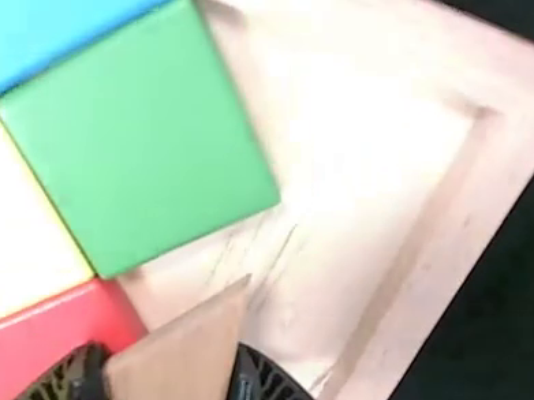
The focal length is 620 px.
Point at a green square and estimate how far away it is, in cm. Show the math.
Position in the image: (134, 131)
Edge pixels: (90, 47), (192, 239)
Span in the image = sqrt((192 - 90)**2 + (239 - 47)**2) = 217 px
Real span ~ 3.4 cm
Depth = focal length * real span / span in the image = 620 * 3.4 / 217 = 9.7 cm
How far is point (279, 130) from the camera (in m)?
0.11
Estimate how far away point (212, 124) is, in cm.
9.8
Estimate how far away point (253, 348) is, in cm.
11.5
